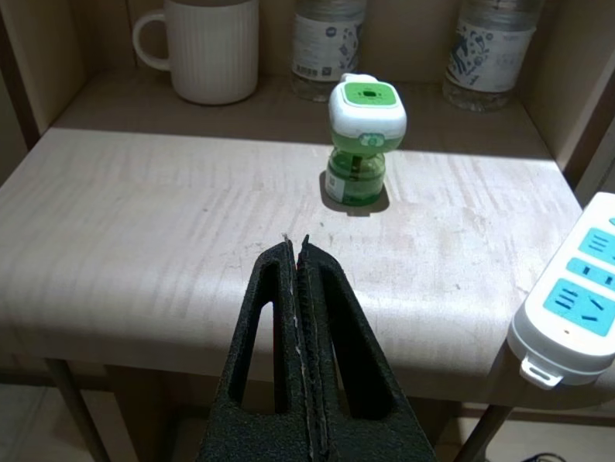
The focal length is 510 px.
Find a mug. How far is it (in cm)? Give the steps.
Pixel: (207, 42)
Edges: (134, 48), (258, 48)
Span in the image = 258 - 134 = 124 px
Physical span ≈ 12.4 cm
Depth = focal length × physical span / span in the image = 510 × 12.4 / 124 = 51.0 cm
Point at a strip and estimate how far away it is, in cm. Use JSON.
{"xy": [591, 287], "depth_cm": 28.9}
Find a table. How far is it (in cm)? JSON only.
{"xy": [79, 248], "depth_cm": 36.1}
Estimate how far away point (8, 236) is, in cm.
36.9
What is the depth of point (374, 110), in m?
0.34
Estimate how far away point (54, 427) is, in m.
1.05
